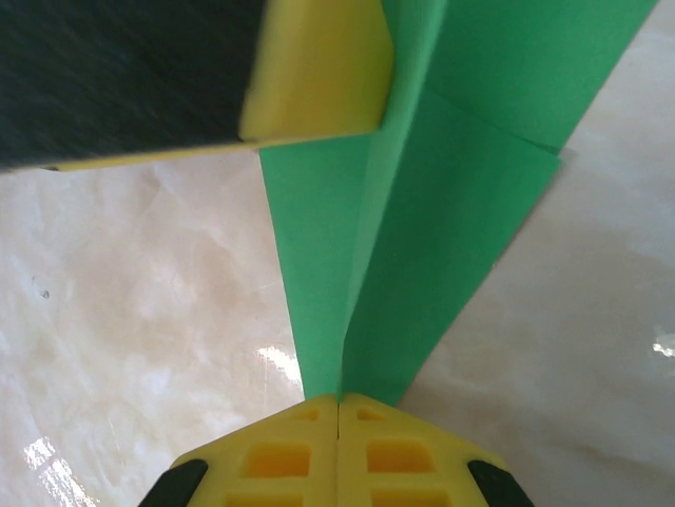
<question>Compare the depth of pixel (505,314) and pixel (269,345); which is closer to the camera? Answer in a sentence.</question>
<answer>Pixel (505,314) is the nearer one.</answer>
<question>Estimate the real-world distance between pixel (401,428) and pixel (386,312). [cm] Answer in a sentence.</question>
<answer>I get 3.0 centimeters.</answer>
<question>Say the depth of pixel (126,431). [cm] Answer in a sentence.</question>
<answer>I'd estimate 14.2 centimeters.</answer>
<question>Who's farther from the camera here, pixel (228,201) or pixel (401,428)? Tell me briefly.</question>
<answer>Looks like pixel (228,201).</answer>
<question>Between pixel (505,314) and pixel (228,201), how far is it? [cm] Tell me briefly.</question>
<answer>Best guess: 8.1 centimeters.</answer>
